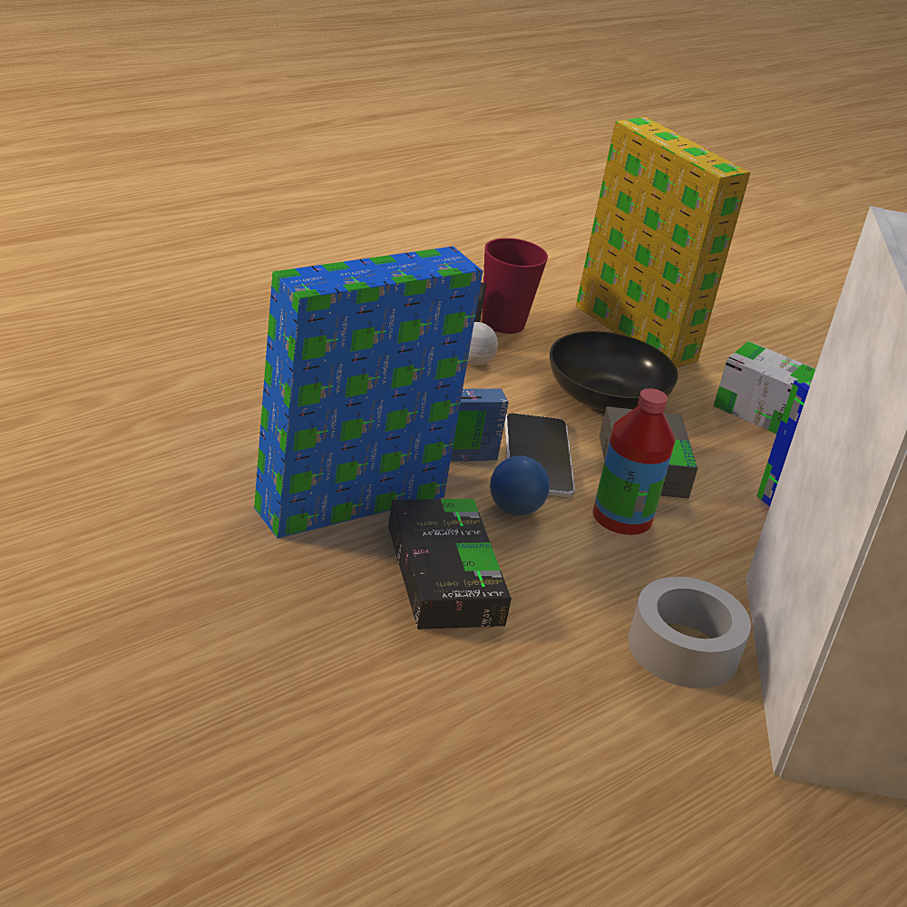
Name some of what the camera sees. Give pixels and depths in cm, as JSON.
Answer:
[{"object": "box", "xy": [362, 385], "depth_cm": 140.4}]

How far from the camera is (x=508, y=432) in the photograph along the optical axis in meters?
1.681

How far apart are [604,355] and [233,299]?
0.506 meters

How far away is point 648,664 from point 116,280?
3.064ft

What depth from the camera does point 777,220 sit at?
2383 mm

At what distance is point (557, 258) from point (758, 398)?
1.580 ft

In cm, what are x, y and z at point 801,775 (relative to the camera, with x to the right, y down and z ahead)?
(31.8, 29.4, 126.7)

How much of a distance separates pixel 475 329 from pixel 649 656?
58.2 cm

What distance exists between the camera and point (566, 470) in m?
1.630

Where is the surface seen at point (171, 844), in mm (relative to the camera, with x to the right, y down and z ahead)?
(-226, 314, 1112)

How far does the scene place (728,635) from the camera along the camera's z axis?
135.6 cm

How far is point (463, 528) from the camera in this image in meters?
1.457

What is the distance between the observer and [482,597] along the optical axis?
1367 mm

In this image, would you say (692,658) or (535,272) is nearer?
(692,658)

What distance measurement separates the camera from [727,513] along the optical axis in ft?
5.306

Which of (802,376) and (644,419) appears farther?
(802,376)

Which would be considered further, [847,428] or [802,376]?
[802,376]

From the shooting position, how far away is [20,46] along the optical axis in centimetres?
255.8
